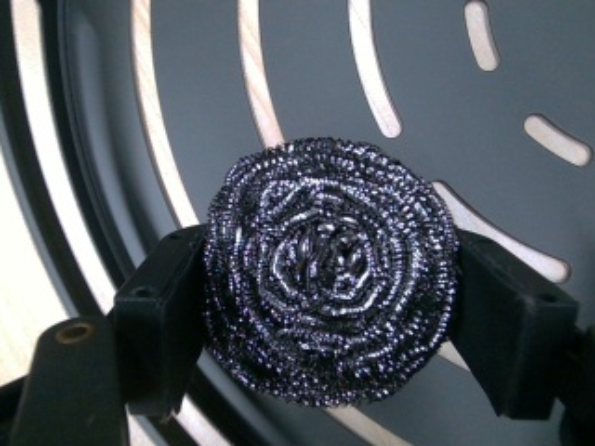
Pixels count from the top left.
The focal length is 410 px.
Input: How far off is point [395, 186] from whoever took this picture?
Output: around 7.3 centimeters
Input: How far off is point [469, 225] from whoever took this picture?
Output: around 14.4 centimeters
Input: How far off is point [270, 387] from whoever took this picture?
Output: around 7.1 centimeters
Input: How far off is point [145, 34] from whoever took this picture?
Output: around 14.7 centimeters
Input: How far off is point [501, 149] from whoever took this picture?
Output: around 14.3 centimeters
